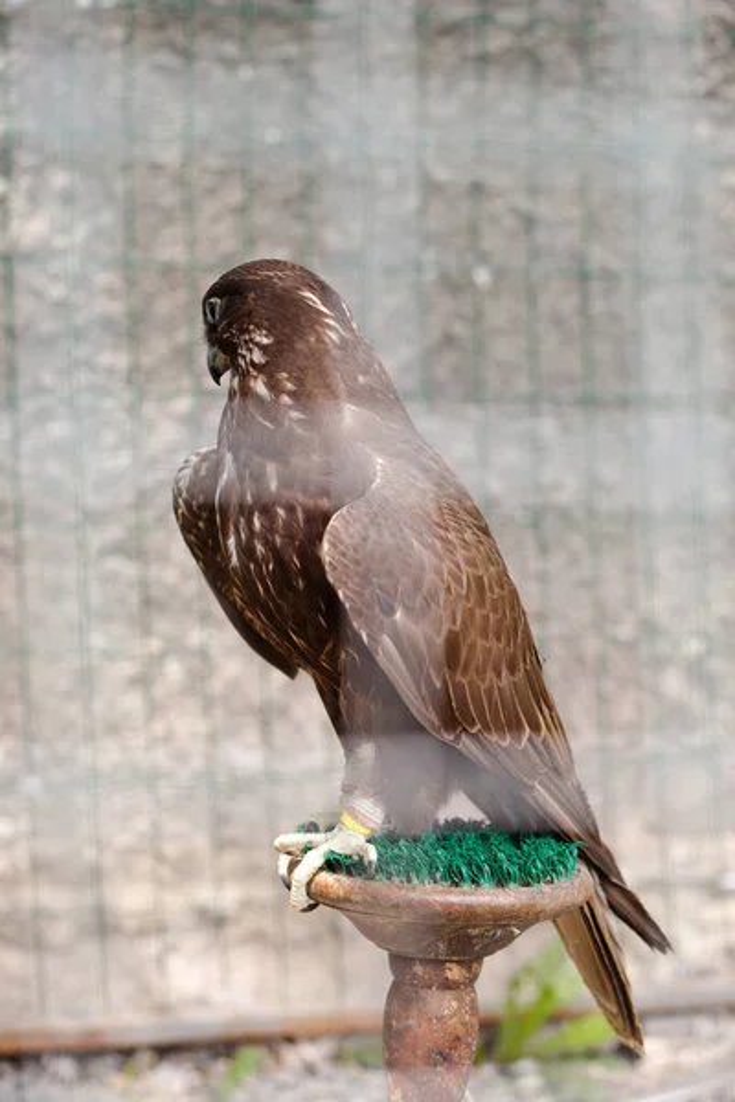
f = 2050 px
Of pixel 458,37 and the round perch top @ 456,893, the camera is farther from pixel 458,37.
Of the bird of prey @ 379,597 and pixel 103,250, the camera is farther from pixel 103,250.
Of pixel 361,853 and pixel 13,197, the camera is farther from pixel 13,197.
